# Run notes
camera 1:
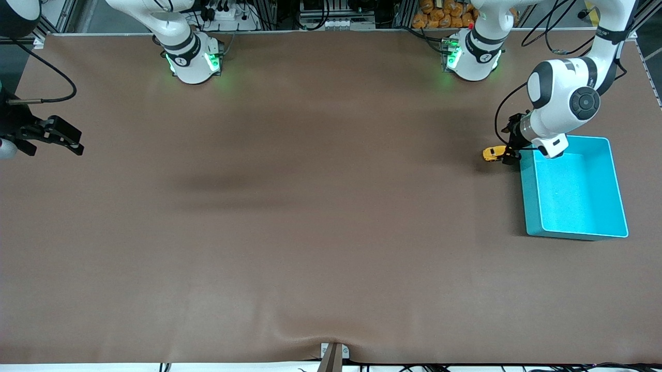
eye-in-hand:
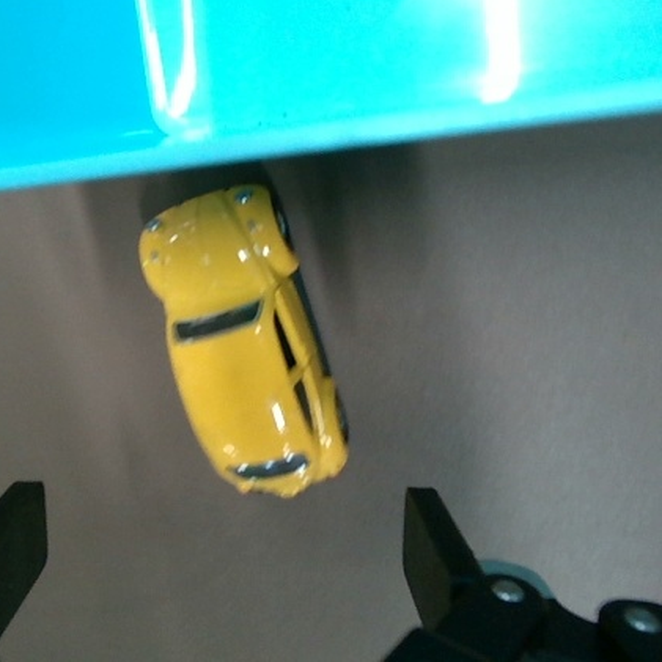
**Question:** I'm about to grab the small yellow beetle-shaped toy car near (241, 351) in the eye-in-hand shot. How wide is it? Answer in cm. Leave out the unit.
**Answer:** 4.8

